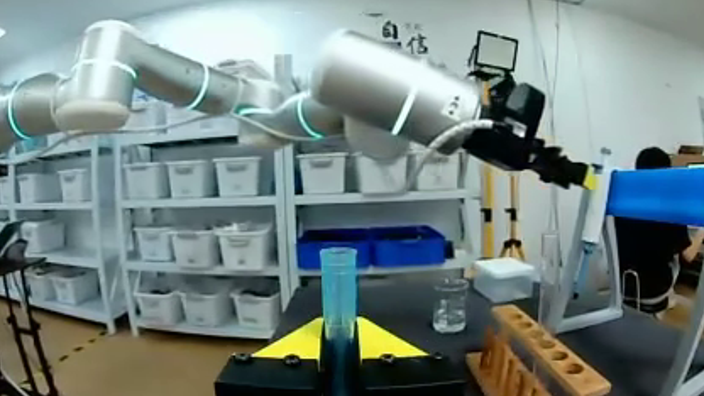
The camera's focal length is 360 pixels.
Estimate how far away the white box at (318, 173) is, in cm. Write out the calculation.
Physical span ≈ 25.6 cm
Edges: (300, 173), (344, 173)
Span in the image = 344 − 300 = 44 px
Depth = focal length × physical span ÷ span in the image = 360 × 25.6 ÷ 44 = 209.5 cm
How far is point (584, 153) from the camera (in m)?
2.486
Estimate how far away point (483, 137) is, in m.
0.386
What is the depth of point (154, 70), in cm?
54.6
